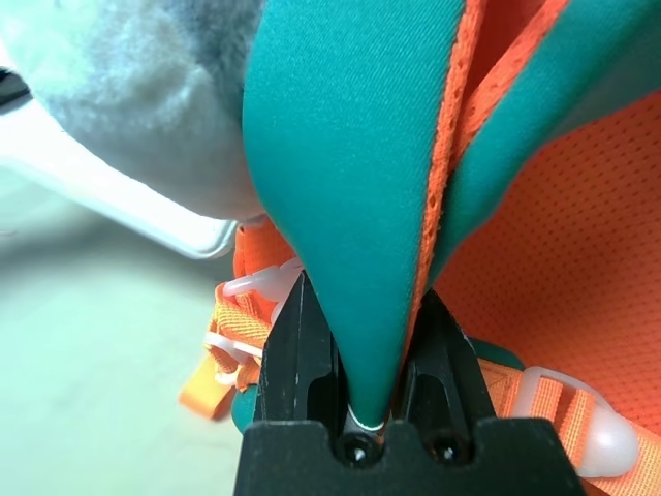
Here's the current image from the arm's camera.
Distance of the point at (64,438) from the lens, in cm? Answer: 24.6 centimeters
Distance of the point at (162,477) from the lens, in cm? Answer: 22.5 centimeters
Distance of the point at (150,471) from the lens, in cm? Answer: 22.8 centimeters
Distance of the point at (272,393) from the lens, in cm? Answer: 7.7 centimeters
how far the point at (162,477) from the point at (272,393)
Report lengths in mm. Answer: 196 millimeters
